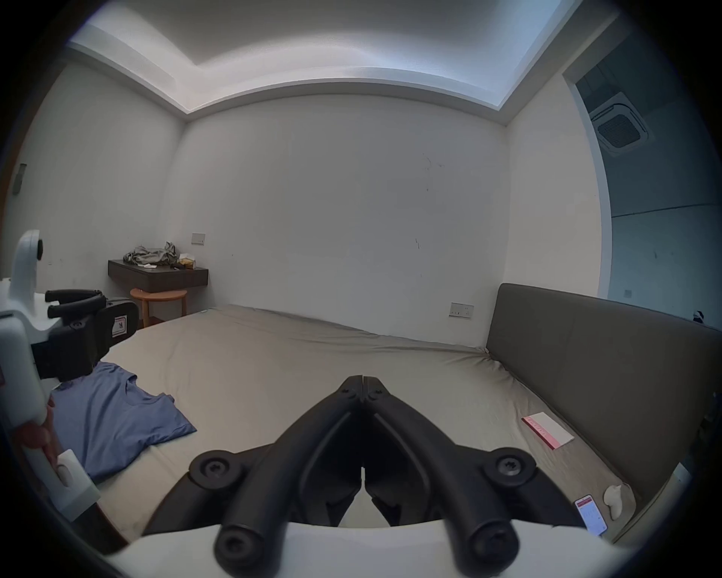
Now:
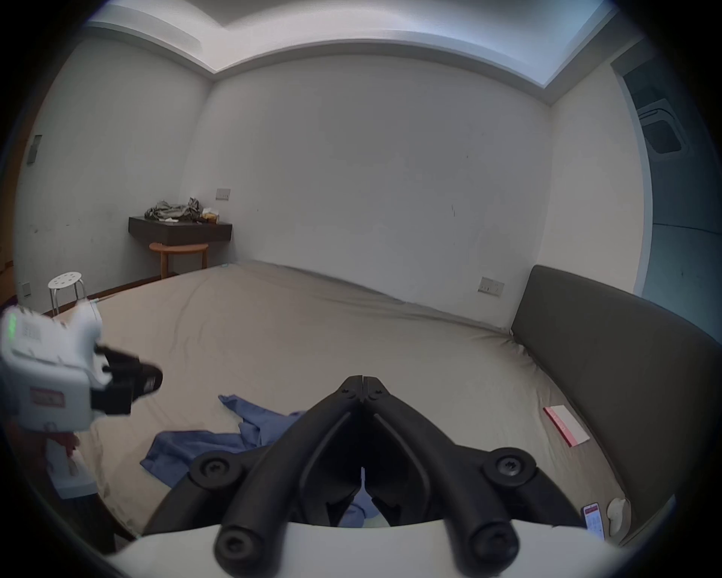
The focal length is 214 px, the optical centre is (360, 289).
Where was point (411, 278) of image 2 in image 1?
[384, 312]
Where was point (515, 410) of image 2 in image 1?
[492, 424]
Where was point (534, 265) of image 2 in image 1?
[501, 284]
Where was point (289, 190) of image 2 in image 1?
[261, 235]
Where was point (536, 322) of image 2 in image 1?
[508, 338]
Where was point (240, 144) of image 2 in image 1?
[213, 189]
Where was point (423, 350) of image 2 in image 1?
[399, 380]
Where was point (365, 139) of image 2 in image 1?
[331, 182]
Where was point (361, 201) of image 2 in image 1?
[330, 242]
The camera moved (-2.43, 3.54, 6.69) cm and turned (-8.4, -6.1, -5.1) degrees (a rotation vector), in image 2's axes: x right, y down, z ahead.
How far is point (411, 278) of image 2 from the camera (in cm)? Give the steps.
In image 1: (384, 312)
Lens distortion: small
With the camera's turn undone = (384, 312) rotated by (8.4, 6.1, 5.1) degrees = (406, 284)
Parallax in y = 284 - 278 = 6 px, too small to triangulate
Depth by eye ≈ 134.7 cm
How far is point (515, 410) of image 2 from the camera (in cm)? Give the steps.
In image 1: (492, 424)
Lens distortion: too large to triangulate
Depth by eye ≈ 50.1 cm
